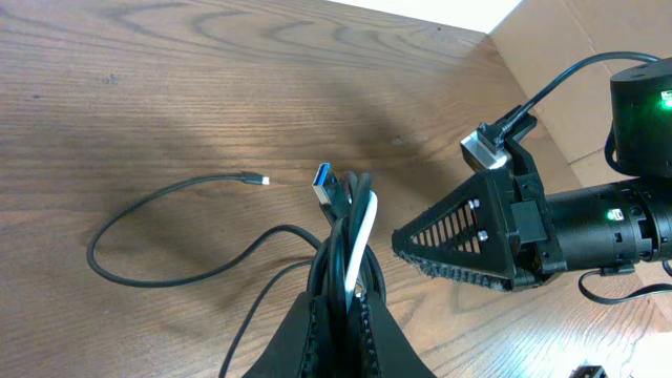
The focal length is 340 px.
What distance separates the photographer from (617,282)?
0.696 meters

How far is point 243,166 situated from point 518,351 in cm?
45.4

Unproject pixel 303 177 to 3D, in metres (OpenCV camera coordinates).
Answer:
(-0.044, -0.015, 0.428)

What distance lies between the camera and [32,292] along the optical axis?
0.258 m

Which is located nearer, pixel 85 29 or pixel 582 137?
pixel 85 29

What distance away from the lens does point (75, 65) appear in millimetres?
348

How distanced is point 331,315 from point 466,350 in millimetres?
432

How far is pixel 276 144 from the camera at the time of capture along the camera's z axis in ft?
1.409

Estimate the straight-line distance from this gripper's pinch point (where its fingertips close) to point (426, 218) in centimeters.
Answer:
15.1

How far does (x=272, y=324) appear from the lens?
1.095 feet

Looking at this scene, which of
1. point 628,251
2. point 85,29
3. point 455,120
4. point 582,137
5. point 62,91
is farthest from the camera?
point 582,137

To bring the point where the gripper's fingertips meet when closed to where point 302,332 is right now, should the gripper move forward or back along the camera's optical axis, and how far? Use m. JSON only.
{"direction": "back", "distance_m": 0.027}

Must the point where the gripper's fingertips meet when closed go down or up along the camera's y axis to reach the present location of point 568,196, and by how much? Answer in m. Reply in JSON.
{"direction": "up", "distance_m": 0.029}

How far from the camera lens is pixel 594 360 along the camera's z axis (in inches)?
21.79

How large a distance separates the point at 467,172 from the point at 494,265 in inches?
17.21

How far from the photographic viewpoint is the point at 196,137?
14.96 inches

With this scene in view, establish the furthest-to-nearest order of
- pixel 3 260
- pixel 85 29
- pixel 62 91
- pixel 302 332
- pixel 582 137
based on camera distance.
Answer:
pixel 582 137, pixel 85 29, pixel 62 91, pixel 3 260, pixel 302 332

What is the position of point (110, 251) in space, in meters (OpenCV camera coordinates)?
(-0.199, 0.053, 0.294)

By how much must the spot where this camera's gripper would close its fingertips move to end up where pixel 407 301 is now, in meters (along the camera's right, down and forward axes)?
(0.087, 0.106, 0.329)

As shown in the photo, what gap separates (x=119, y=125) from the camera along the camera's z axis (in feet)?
1.127

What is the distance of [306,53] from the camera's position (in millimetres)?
532

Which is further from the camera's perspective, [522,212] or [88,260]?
[88,260]

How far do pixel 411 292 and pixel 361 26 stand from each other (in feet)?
1.604

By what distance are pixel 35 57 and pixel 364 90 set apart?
0.414 m

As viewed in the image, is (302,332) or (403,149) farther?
(403,149)

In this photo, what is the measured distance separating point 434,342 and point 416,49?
0.561 metres

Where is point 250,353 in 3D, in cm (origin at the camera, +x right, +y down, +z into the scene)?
(-8.2, 15.1, 31.3)
